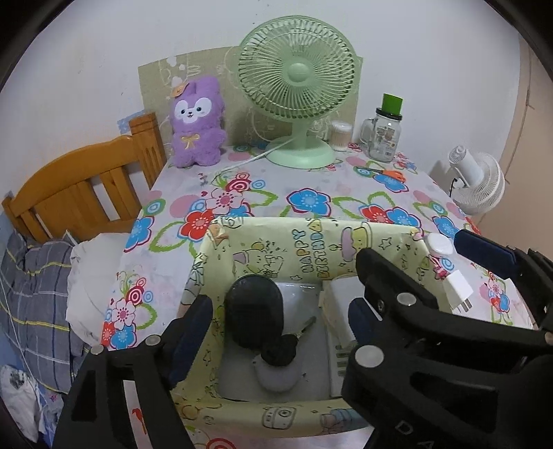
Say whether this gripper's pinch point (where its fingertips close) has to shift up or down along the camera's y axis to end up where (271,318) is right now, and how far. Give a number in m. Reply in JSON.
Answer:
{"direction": "down", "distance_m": 0.036}

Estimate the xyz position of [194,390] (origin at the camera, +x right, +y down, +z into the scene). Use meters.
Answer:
(-0.055, 0.097, 0.106)

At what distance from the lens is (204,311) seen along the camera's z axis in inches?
3.82

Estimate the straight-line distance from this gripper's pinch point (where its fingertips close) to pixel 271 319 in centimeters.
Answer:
6.5

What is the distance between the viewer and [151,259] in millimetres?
268

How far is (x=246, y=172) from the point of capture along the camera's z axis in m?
0.431

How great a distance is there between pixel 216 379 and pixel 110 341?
156 mm

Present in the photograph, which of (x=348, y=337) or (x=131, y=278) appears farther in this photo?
(x=131, y=278)

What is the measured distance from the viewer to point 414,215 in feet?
1.125

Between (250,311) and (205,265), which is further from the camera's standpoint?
(250,311)

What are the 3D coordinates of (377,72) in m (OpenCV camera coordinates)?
(0.287, -0.494, 0.420)

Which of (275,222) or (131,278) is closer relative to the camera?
(275,222)

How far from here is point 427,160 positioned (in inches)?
26.34

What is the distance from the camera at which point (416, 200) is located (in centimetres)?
37.9

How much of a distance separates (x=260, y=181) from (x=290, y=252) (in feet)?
0.806

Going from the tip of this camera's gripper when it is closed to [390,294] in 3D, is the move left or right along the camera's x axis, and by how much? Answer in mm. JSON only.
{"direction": "right", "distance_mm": 42}

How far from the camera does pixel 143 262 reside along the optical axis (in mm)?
263

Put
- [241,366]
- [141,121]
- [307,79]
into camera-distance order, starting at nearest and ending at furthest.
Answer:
[241,366]
[307,79]
[141,121]

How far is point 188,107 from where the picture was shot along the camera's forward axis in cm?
37.7

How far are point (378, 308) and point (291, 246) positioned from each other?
124mm

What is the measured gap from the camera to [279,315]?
190 millimetres

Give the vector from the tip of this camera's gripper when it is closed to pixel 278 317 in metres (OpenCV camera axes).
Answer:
(0.000, 0.036, 0.059)

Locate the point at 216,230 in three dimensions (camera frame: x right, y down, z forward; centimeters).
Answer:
(-5.2, -0.9, 17.4)

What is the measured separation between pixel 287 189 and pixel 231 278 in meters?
0.232

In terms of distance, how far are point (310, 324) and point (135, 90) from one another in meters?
0.643

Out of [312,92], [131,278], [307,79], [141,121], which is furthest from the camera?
[141,121]

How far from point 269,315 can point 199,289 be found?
0.073 meters
